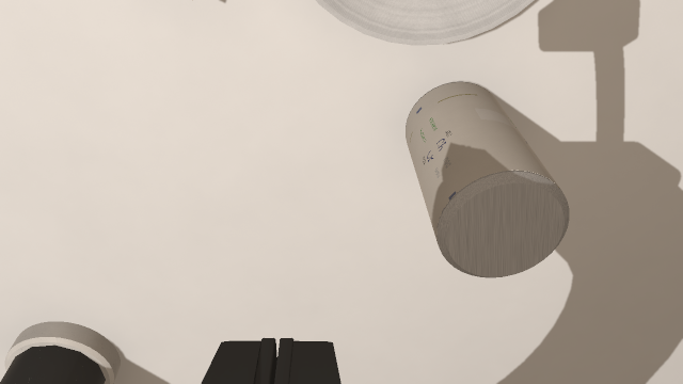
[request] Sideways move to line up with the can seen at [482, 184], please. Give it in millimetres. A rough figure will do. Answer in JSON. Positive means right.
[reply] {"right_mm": 78}
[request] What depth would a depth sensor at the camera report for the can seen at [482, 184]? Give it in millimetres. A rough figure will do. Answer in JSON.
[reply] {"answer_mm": 249}
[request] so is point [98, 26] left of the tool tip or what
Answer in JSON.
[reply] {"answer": true}
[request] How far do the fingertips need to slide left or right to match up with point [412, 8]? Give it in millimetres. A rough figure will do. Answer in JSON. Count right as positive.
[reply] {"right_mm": 53}
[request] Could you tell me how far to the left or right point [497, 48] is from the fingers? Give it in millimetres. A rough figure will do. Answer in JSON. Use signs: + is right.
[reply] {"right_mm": 111}
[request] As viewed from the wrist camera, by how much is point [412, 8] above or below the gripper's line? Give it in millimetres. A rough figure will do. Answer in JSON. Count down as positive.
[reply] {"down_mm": -6}
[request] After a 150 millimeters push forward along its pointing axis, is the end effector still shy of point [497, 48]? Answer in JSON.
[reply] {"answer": true}
